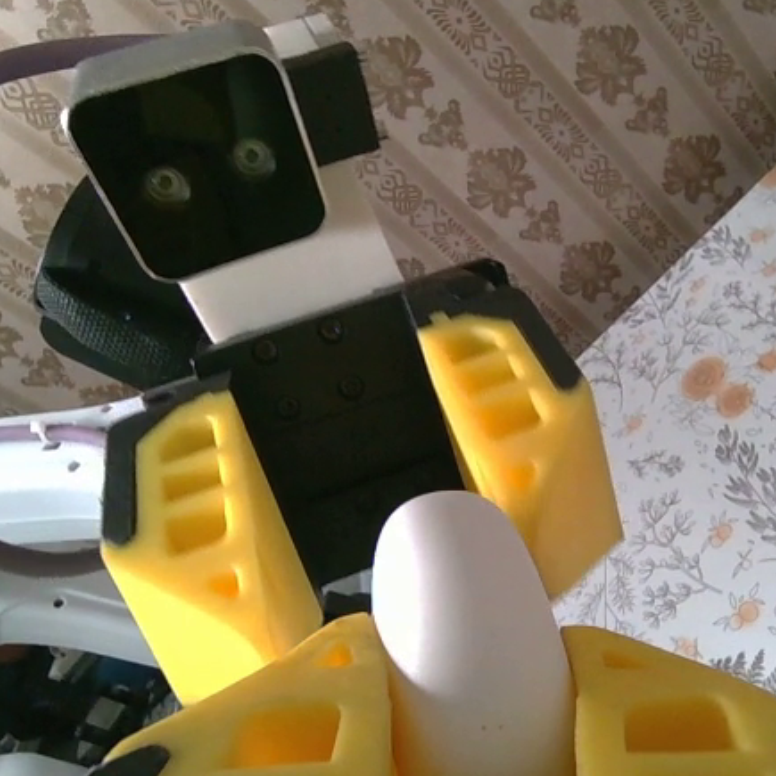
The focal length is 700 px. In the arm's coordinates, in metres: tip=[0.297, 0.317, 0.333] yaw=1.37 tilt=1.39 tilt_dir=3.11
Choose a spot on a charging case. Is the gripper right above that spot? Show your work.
Charging case: pixel (468, 596)
Where the gripper would land: (481, 662)
Error right in the picture ≈ 0.012 m
Error up in the picture ≈ -0.004 m
Picture right, in the arm's axes = (cos(yaw), sin(yaw)) = (cos(1.37), sin(1.37)) = (0.199, 0.980)
Picture up, in the arm's axes = (-sin(yaw), cos(yaw)) = (-0.980, 0.199)
Move = error right × picture right + error up × picture up = 0.012 × (0.199, 0.980) + (-0.004) × (-0.980, 0.199) = (0.006, 0.011) m
Goal = tip + move = (0.297, 0.317) + (0.006, 0.011) = (0.303, 0.328) m
Distance to move = √(0.006² + 0.011²) = 0.013 m
Lined up (within 0.02 m)? 0.013 < 0.02, so yes
